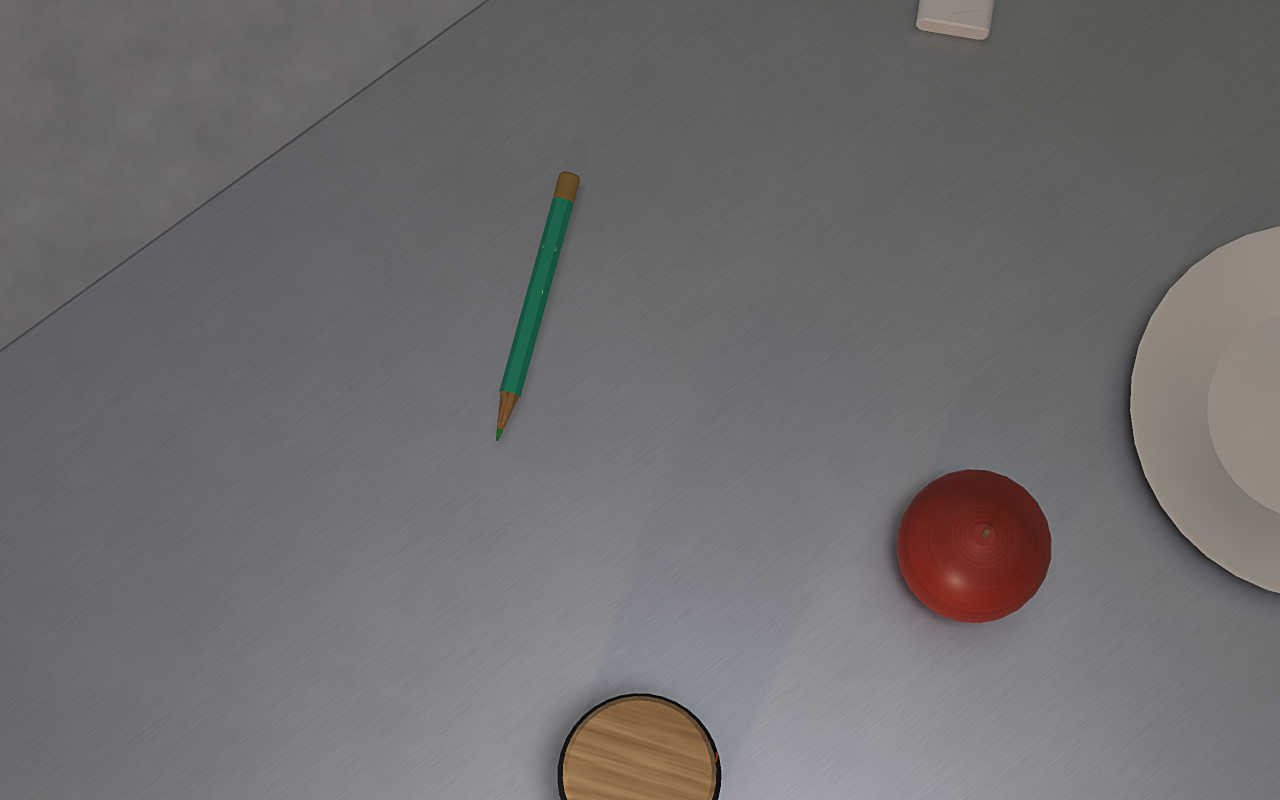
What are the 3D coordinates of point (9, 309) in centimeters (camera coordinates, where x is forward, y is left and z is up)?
(188.9, 48.7, 7.0)

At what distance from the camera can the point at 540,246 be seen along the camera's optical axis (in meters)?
1.197

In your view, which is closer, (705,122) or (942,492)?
(942,492)

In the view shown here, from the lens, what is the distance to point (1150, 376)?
1.176 meters

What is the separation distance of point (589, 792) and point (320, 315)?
293 mm

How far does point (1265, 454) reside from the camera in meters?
1.180

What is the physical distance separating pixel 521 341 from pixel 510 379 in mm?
20

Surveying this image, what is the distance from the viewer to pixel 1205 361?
118.7cm

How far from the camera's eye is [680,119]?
3.995 feet

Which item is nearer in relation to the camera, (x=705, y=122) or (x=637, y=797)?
(x=637, y=797)

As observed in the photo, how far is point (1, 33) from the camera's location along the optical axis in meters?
1.935

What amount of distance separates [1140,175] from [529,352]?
31.6 cm

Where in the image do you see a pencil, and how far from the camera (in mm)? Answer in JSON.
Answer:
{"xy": [536, 296], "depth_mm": 1188}

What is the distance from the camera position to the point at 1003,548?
1.109 metres

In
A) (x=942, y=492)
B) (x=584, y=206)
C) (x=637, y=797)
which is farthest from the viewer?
(x=584, y=206)

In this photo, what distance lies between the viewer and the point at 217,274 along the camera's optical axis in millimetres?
1200

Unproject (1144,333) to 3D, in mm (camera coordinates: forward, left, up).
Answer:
(1179, -243, 32)

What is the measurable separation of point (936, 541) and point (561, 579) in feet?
0.600
